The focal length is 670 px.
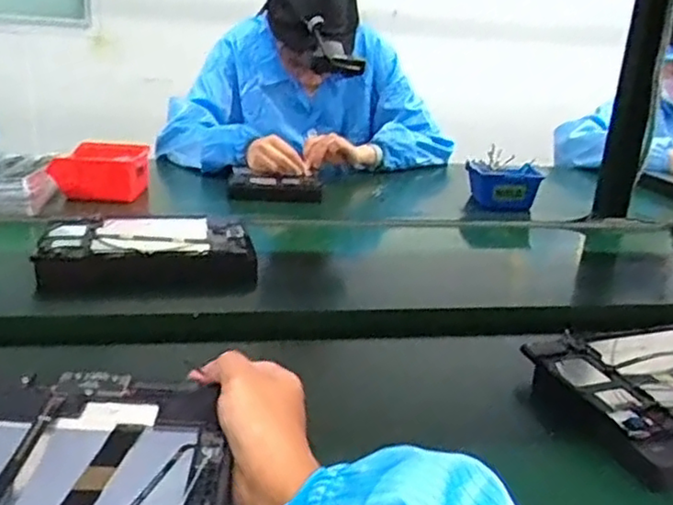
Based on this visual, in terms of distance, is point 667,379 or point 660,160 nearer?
point 667,379

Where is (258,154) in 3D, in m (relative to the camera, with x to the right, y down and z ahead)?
(-0.131, -0.165, 1.125)

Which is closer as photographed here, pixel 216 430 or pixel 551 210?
pixel 216 430

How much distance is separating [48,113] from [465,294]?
1.530 m

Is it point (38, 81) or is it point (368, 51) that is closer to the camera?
point (368, 51)

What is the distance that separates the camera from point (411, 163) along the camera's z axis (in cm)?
129.0

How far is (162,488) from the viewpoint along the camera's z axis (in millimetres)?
302

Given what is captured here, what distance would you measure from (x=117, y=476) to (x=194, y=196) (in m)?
0.960

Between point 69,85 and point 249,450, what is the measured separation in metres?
1.986

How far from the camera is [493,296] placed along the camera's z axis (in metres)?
1.184

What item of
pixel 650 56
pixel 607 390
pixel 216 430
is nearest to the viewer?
pixel 216 430

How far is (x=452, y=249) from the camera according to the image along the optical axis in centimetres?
116.8

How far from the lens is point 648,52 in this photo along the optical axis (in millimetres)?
935

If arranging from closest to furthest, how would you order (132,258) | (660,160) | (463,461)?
(463,461) < (132,258) < (660,160)

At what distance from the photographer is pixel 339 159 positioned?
1187mm

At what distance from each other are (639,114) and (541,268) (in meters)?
0.287

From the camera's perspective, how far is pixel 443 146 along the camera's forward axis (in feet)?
4.360

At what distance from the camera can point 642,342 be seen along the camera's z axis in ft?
2.206

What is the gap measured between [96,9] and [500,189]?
140.2 centimetres

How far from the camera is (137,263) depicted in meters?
0.763

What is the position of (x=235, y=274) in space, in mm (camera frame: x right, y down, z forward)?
(-117, 25, 779)

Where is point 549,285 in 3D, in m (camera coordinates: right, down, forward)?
(0.362, 0.055, 1.131)

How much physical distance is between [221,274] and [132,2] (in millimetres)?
1428
